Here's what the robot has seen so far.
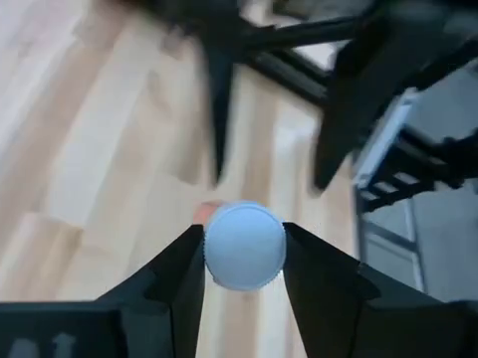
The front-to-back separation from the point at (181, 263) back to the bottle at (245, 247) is 2.2 cm.
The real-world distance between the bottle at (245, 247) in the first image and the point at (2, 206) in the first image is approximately 22.3 cm.
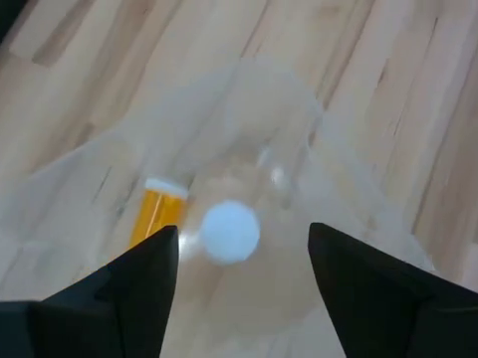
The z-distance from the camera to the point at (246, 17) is 24.1 cm.
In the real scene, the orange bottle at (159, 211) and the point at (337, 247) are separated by 12.1 cm, point to point.
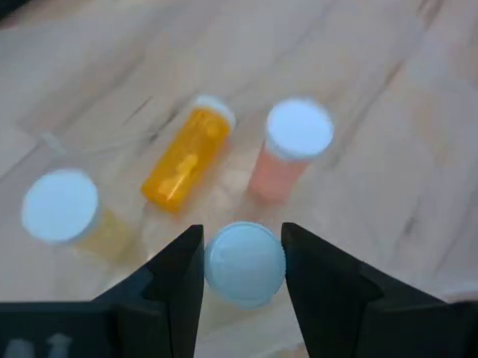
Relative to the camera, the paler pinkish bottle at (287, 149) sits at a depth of 12.8 cm.
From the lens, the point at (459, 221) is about 19.9 cm away.
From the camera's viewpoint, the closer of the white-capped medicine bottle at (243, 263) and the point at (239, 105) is the white-capped medicine bottle at (243, 263).
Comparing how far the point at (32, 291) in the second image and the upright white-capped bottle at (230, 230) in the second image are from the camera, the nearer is the upright white-capped bottle at (230, 230) in the second image.
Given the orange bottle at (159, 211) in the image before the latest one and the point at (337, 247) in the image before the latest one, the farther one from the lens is the orange bottle at (159, 211) in the image before the latest one.
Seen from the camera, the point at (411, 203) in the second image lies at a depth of 21.5 cm.
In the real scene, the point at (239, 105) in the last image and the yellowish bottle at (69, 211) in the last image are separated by 13.5 cm, point to point.
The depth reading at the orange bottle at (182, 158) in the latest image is 16.8 cm.
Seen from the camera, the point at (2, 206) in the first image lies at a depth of 22.8 cm.
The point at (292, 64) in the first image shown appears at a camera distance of 50.0 cm.
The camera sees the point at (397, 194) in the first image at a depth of 66.5 cm.
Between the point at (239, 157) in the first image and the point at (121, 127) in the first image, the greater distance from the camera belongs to the point at (239, 157) in the first image.
